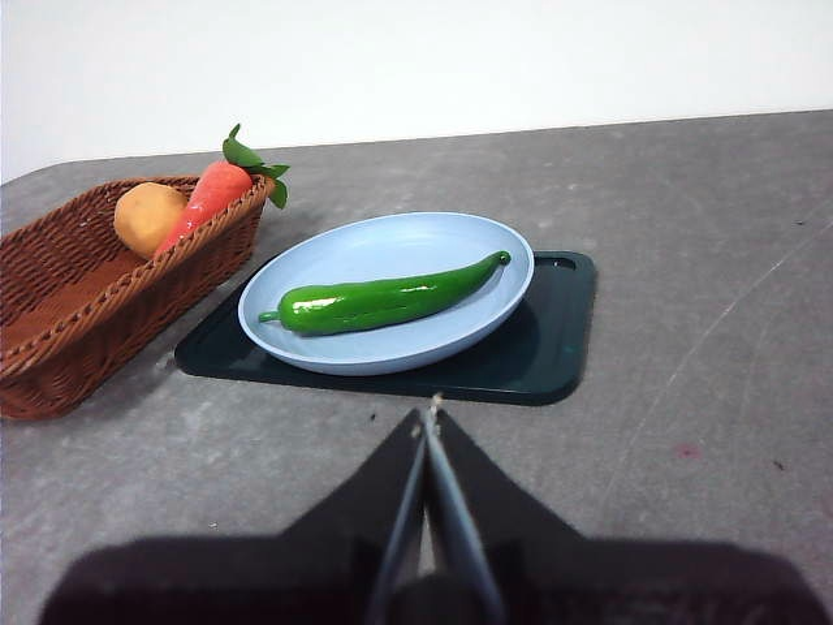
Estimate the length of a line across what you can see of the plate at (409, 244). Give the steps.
Real size ≈ 19.0 cm
Edges: (241, 324), (533, 265)
Apparent size = √((533 - 241)² + (324 - 265)²) = 298 px
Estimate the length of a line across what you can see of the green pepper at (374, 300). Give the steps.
Real size ≈ 15.0 cm
Edges: (261, 321), (484, 281)
Apparent size = √((484 - 261)² + (321 - 281)²) = 227 px
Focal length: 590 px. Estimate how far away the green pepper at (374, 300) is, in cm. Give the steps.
Distance from the camera = focal length × real size / apparent size = 590 × 15.0 / 227 = 39.0 cm
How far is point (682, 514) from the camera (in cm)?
24.4
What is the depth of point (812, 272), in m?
0.373
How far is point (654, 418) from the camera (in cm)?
29.2
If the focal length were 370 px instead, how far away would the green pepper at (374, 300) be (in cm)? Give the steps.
Distance from the camera = focal length × real size / apparent size = 370 × 15.0 / 227 = 24.4 cm
